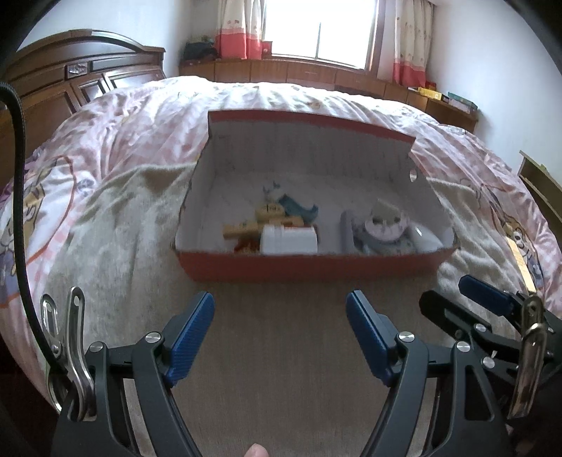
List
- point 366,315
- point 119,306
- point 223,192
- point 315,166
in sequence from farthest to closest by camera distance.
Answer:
point 315,166
point 223,192
point 119,306
point 366,315

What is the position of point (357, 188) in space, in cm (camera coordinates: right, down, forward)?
(10.5, -6.6, 28.2)

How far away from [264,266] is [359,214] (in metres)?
0.147

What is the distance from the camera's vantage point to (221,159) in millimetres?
265

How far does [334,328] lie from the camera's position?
169 millimetres

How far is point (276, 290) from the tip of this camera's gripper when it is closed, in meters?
0.058

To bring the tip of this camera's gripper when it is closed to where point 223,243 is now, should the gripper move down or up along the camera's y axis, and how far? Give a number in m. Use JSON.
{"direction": "up", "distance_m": 0.028}

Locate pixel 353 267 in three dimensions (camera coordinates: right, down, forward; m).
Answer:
(0.059, 0.026, 0.171)

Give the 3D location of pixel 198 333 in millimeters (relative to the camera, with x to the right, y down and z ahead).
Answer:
(-39, 46, 89)

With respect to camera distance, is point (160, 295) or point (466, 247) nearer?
point (160, 295)

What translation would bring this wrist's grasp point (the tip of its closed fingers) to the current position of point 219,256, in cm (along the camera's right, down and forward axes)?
(-4.4, -2.0, 2.0)

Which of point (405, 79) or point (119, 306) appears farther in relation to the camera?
point (405, 79)

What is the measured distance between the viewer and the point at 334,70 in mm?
1760

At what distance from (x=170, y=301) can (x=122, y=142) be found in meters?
0.447

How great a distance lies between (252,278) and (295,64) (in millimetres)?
2392

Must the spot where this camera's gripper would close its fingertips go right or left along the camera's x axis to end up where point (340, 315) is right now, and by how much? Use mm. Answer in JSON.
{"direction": "right", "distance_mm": 52}

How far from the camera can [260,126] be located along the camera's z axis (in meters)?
0.233

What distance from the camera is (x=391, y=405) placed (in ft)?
0.140

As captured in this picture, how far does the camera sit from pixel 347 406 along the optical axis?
127mm

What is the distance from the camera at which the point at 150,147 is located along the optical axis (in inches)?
12.94

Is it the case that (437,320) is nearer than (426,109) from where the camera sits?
Yes

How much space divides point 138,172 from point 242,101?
35.5 cm

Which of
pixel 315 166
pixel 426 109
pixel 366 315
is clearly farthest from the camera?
pixel 426 109

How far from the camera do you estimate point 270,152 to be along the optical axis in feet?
0.867

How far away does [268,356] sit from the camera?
0.496 ft

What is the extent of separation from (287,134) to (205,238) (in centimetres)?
15.6

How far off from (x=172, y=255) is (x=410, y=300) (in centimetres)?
24.7
